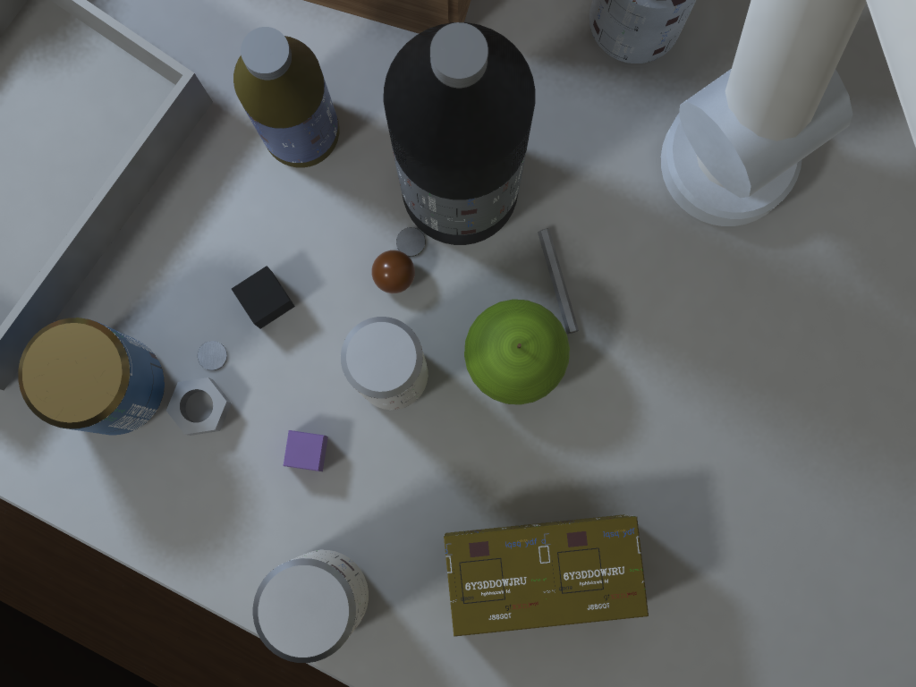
Which object has the greater depth, the spot at (465,72) or the spot at (419,235)? Answer: spot at (419,235)
Depth estimate for the nut at pixel (182,399), please. Report lengths in centimeters. Just the number. Answer: 94.8
The can at pixel (385,362) vs the bottle at pixel (459,129): is the first one farther from the camera? Answer: yes
Tell me the distance from the viewpoint to the spot at (515,38). Report lengths in centimeters. Just the number. Answer: 99.5
Between the bottle at pixel (459,129) and the nut at pixel (182,399), how far is it (centimeters)? Just the number. Answer: 34.4
